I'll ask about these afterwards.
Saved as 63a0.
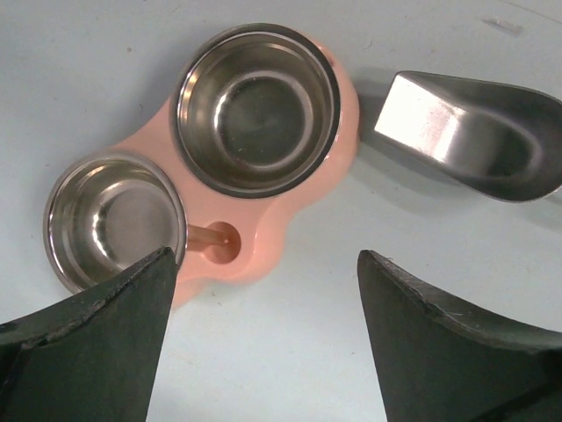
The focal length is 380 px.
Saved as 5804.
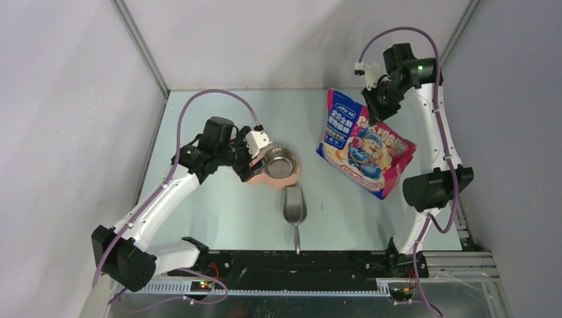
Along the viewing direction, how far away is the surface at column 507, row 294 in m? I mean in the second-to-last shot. 0.310
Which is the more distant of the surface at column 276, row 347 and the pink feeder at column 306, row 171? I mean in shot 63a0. surface at column 276, row 347
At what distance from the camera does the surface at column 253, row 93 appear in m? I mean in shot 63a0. 0.330
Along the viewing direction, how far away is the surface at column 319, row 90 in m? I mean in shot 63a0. 0.296
